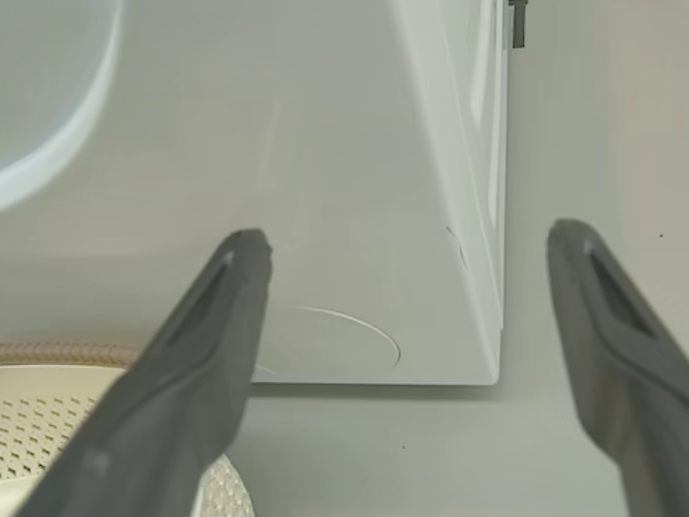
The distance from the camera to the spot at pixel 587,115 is 57.4 cm.
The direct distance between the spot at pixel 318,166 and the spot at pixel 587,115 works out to 37.5 cm.
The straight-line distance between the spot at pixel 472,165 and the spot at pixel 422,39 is 10.6 cm.
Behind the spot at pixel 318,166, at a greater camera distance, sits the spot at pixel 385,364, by 15.3 cm.
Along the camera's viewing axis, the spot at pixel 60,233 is 36.5 cm out.
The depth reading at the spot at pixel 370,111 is 24.8 cm.
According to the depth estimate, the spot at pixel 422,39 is 23.0 cm from the camera.
